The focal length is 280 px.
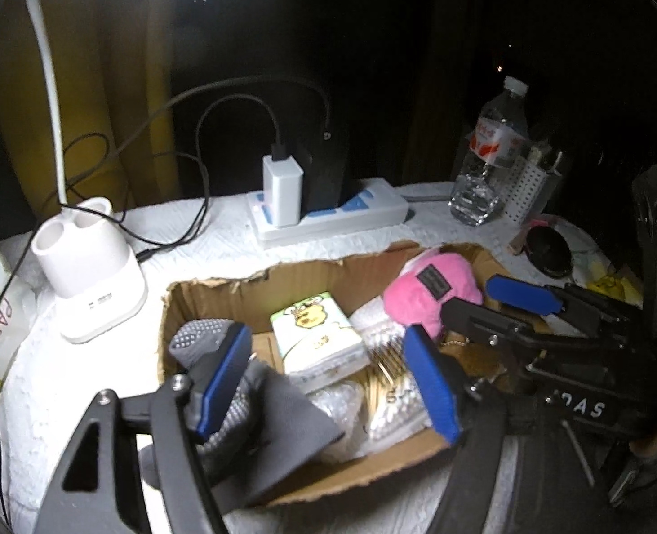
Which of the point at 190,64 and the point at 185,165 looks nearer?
the point at 190,64

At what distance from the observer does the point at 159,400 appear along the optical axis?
6.5 centimetres

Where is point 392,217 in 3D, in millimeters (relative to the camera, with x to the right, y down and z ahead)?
(78, -60, 326)

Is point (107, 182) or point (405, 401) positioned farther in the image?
point (107, 182)

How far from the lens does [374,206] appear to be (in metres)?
0.315

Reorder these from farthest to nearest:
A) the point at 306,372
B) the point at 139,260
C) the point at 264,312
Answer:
the point at 139,260 → the point at 264,312 → the point at 306,372

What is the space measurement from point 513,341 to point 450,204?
0.328 meters

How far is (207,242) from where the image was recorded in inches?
10.63

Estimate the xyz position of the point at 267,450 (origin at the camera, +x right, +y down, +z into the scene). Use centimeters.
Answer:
(-2.7, 8.1, 10.0)

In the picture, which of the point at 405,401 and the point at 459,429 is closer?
the point at 459,429

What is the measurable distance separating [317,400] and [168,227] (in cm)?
24.1

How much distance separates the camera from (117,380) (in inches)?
6.04

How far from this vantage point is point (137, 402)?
0.222 ft

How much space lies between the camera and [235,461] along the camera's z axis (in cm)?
9.3

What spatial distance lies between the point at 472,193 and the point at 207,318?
354mm

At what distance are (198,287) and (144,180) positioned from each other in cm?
34.2

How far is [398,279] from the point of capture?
199 mm

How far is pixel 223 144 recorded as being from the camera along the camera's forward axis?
0.402 m

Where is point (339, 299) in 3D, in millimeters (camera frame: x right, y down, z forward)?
(9, 25, 209)

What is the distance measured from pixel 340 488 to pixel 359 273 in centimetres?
14.1

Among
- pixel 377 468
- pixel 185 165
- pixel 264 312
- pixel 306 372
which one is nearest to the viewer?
pixel 377 468

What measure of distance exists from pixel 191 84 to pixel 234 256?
28.5cm

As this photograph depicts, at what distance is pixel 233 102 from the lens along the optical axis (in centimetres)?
35.9
